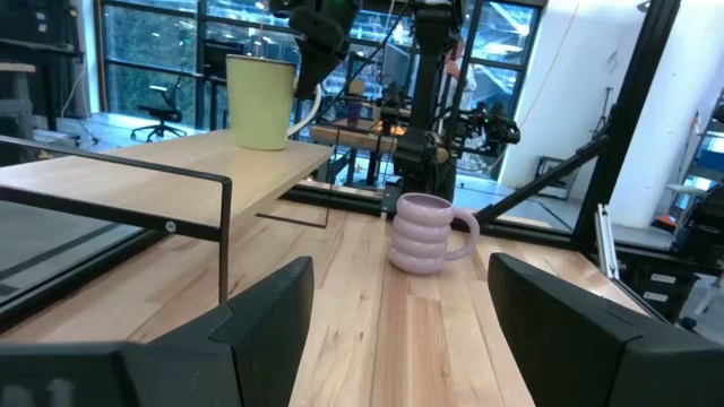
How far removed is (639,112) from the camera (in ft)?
2.235

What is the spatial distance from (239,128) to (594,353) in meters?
0.502

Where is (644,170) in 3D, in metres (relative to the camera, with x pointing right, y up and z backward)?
(2.859, 0.383, -3.723)

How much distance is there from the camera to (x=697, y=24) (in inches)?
130.75

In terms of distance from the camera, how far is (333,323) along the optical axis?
1.332ft

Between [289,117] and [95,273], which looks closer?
[95,273]

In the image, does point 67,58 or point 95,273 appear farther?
point 67,58

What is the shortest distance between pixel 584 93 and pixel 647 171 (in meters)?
1.047

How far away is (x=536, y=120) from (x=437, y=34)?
3958 mm

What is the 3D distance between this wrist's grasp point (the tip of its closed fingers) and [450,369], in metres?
0.302

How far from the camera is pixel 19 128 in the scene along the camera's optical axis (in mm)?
2890

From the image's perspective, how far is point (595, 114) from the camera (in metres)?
4.036

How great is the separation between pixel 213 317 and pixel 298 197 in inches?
29.15

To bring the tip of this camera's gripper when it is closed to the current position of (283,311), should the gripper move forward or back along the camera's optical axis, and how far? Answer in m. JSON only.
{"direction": "back", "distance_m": 0.030}

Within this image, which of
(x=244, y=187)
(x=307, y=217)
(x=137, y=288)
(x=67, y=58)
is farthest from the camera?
(x=67, y=58)

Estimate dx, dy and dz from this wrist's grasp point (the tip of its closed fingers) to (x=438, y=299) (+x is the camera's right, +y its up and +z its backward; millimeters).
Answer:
(88, -104, -383)

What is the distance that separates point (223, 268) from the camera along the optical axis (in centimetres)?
25.5

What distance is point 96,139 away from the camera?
3.486m

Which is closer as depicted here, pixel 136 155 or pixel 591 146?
pixel 136 155

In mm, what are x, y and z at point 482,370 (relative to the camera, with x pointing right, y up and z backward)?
(119, -166, -371)

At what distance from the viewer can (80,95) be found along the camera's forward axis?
12.059 ft

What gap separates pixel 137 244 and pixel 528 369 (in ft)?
1.726

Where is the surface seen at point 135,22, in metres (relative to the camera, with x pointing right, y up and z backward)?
(-2.531, 2.037, -3.979)

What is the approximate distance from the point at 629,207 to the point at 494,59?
214.3 cm

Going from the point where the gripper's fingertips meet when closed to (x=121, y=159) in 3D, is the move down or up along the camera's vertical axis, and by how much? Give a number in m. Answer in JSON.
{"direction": "up", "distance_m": 0.051}

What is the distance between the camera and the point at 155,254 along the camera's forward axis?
0.485 m

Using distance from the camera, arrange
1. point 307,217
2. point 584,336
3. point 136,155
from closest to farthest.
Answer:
point 584,336 → point 136,155 → point 307,217
